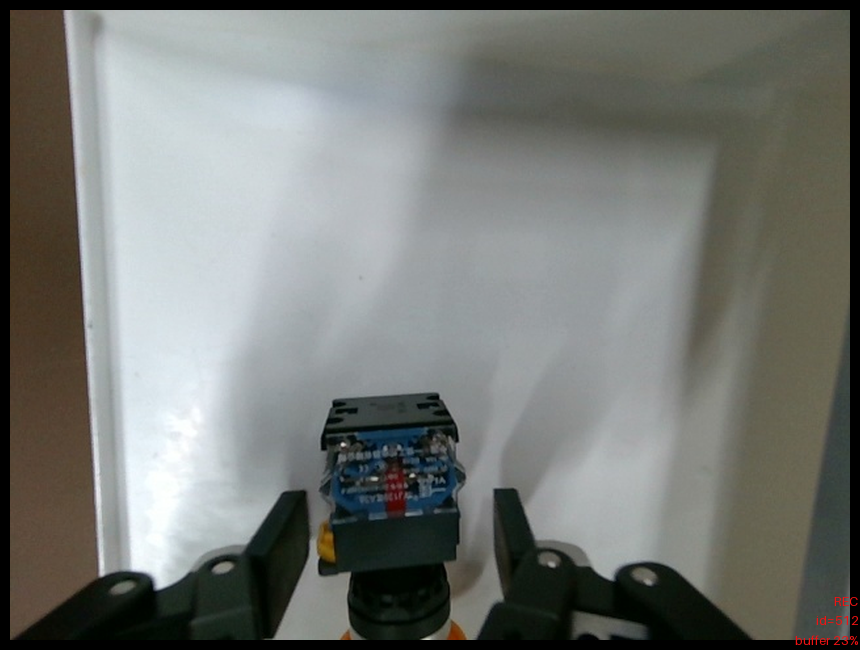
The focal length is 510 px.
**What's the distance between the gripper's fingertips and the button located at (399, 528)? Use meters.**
approximately 0.043 metres

